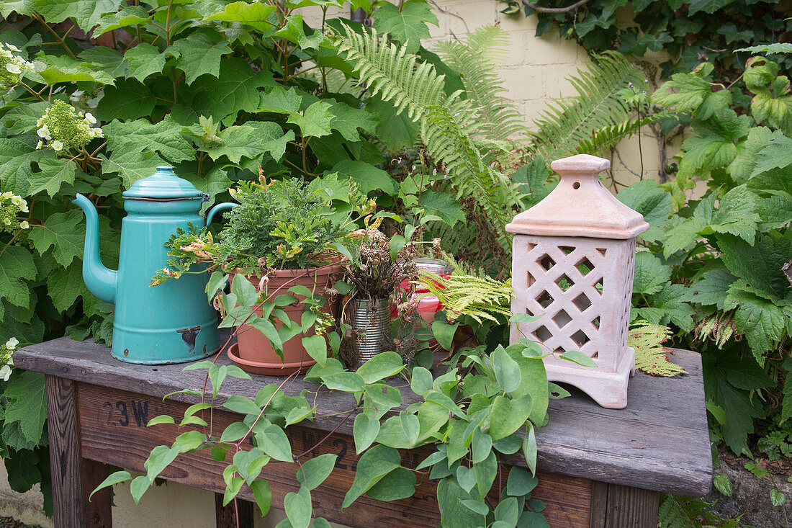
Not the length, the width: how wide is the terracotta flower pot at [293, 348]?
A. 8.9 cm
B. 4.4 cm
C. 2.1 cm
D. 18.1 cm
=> D
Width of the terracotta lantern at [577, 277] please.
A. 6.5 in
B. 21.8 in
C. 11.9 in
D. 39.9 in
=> A
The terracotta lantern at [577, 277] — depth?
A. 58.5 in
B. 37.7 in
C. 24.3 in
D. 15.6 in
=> B
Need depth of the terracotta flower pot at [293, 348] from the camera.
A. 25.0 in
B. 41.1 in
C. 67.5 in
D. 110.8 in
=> B
